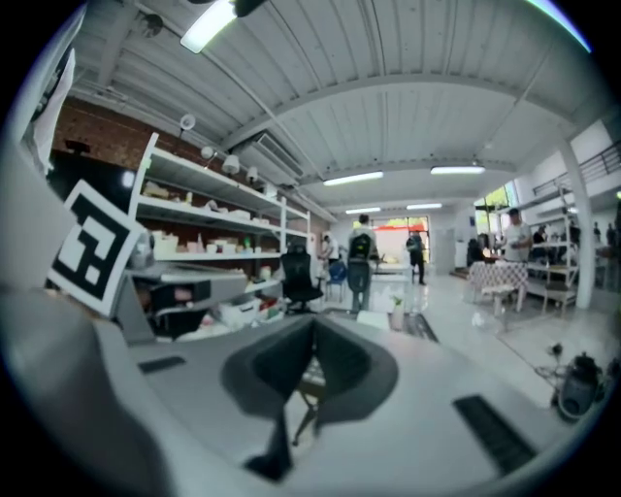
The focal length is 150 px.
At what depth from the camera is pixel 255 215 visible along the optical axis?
101.08 inches

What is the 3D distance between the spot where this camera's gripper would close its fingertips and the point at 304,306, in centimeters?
212.5

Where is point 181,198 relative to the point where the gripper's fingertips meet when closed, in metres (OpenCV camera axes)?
(-1.686, -0.622, 1.320)

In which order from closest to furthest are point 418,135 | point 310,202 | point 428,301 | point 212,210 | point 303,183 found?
point 212,210 → point 418,135 → point 428,301 → point 303,183 → point 310,202

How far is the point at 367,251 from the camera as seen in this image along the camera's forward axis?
6.091 feet

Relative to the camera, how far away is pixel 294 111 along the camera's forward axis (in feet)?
4.411

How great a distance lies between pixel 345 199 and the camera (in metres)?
4.808

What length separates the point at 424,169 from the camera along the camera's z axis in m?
2.373

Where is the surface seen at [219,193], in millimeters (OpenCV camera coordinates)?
(-1287, -670, 1708)

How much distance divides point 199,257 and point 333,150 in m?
2.662

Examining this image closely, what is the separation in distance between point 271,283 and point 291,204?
8.281ft

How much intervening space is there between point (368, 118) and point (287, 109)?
1136 mm

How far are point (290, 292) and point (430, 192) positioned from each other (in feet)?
15.767

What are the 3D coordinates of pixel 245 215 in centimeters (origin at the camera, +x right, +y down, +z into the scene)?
(-84.4, -32.9, 164.3)

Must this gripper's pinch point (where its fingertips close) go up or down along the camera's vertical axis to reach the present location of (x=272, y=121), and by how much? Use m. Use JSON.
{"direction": "up", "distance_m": 1.590}

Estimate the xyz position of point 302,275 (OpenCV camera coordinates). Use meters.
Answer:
(-0.203, 0.518, 2.306)

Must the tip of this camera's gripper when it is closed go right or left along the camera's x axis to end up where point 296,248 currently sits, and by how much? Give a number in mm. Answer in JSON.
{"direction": "left", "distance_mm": 305}

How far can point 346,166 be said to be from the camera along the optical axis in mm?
2924

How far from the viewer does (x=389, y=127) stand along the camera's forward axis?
1727mm

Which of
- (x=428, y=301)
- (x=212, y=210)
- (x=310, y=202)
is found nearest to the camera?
(x=212, y=210)

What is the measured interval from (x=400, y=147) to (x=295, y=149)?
6.250 ft

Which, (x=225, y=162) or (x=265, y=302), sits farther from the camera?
(x=265, y=302)

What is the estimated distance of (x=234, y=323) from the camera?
1.344m

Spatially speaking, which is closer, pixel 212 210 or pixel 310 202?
pixel 212 210

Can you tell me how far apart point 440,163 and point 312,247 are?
343.5 centimetres

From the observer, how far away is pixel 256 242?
255.5 centimetres

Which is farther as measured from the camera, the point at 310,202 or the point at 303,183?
the point at 310,202
